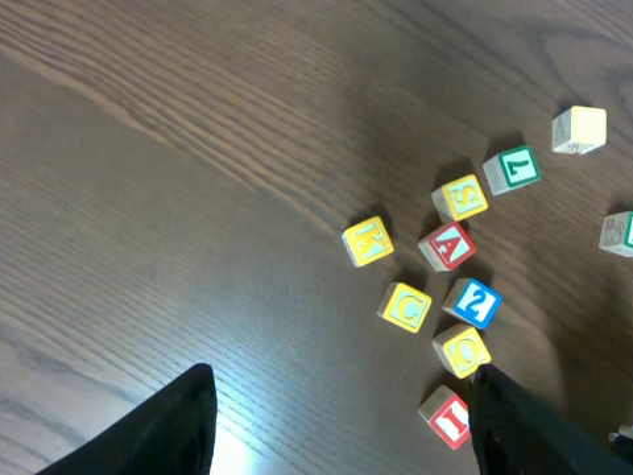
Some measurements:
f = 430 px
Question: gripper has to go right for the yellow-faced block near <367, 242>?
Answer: yes

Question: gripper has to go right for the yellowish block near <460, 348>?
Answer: yes

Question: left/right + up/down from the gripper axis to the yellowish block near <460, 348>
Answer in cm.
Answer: right: 9.3 cm; down: 14.8 cm

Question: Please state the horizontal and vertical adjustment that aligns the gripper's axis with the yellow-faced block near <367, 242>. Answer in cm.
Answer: right: 2.2 cm; down: 7.5 cm

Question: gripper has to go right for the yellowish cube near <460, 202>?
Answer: yes

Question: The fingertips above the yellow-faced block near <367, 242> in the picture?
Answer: no

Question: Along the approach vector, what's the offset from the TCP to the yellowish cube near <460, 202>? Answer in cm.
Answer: 24.5 cm

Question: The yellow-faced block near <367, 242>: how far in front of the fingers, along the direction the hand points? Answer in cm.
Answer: 22.3 cm

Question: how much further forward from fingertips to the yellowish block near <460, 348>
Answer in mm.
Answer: 186 mm

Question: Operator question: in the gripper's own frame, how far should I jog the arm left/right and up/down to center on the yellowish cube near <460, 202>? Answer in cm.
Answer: right: 9.6 cm; down: 5.1 cm

